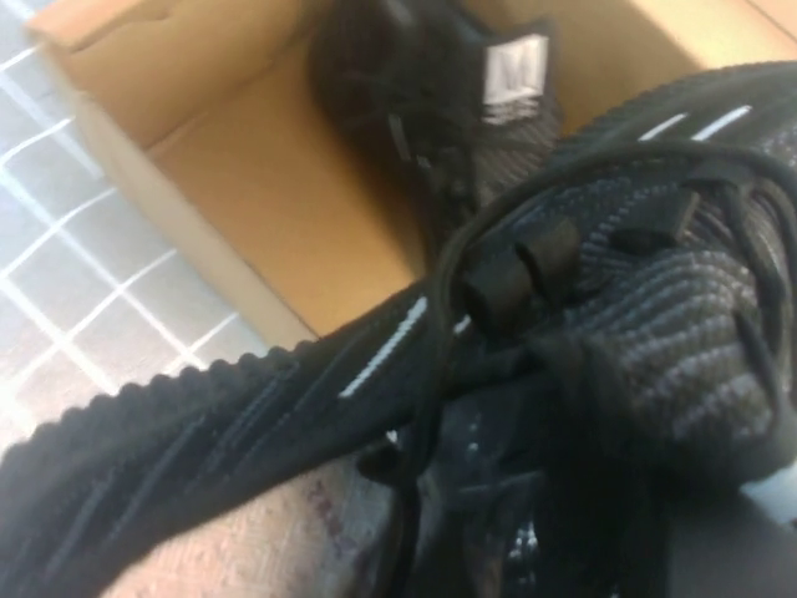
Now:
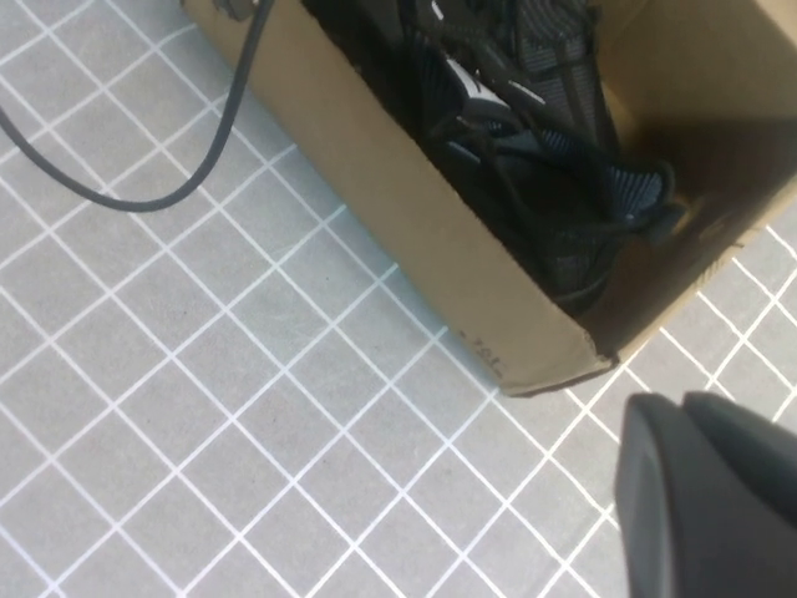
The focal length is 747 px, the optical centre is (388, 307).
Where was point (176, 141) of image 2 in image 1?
[79, 333]
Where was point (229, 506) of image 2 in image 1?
out of view
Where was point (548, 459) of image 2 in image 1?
out of view
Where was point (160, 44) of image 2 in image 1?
[65, 219]
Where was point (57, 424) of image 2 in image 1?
out of view
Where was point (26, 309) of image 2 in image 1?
out of view
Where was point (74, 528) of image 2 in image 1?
out of view
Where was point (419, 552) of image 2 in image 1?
out of view
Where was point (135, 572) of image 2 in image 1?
out of view
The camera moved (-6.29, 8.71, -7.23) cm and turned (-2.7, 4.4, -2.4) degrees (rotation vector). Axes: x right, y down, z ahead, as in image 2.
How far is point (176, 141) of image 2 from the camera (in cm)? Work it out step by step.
Same point in image 1: (79, 333)
Lens distortion: small
Corrected for the turn = (79, 333) rotated by (2.7, -4.4, 2.4) degrees = (9, 283)
Disparity in x = 9 − 176 = -167 px
Pixels from centre = 9 − 388 = -379 px
Depth = (focal length × move right − pixels from centre × move ahead) ÷ disparity = (747 × (-6.29) − (-379) × (-7.23)) ÷ (-167) = (-4698.63 − 2740.17) ÷ (-167) = -7438.8 ÷ (-167) = 44.5 cm
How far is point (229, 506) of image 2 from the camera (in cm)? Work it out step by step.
Same point in image 1: out of view, so can't triangulate
Depth by eye ≈ 40.1 cm
